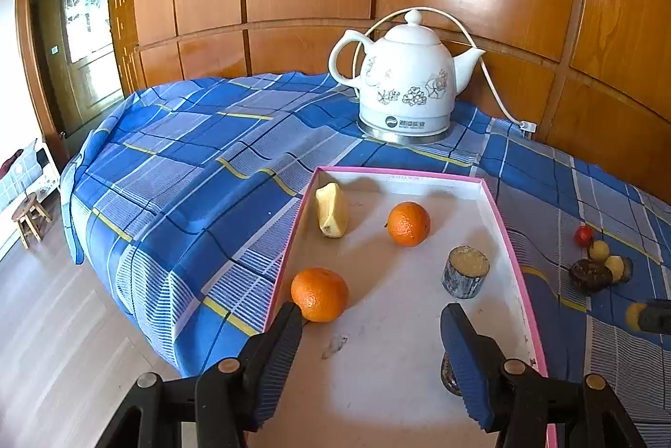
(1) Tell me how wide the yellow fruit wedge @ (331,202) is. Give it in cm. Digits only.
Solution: 2.7
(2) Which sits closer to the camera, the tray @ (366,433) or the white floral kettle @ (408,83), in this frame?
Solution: tray
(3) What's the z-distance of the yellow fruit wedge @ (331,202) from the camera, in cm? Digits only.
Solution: 25.8
